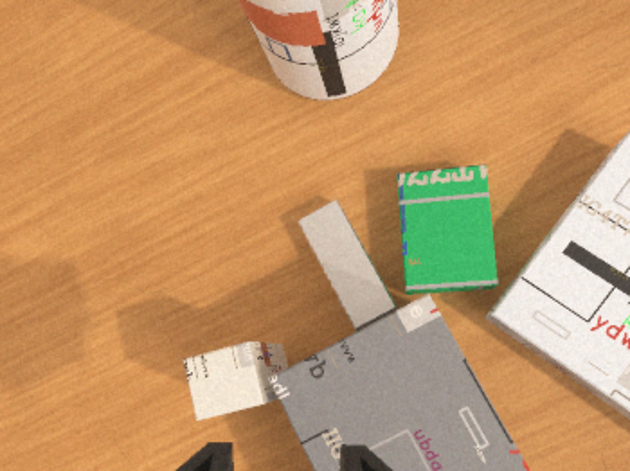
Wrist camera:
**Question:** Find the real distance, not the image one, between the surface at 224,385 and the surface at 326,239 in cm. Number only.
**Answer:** 8.7

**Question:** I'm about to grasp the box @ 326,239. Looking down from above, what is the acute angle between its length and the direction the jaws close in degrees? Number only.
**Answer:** 62

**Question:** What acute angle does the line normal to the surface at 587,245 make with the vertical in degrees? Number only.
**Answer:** 0

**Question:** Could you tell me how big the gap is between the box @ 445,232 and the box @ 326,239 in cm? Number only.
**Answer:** 0.6

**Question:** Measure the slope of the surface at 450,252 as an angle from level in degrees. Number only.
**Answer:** 0

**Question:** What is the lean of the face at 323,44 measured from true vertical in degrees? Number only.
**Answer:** 0

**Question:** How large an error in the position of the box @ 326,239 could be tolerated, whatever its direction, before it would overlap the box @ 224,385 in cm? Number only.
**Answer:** 3.5

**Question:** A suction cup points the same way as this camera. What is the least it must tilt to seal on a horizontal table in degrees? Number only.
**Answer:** 15

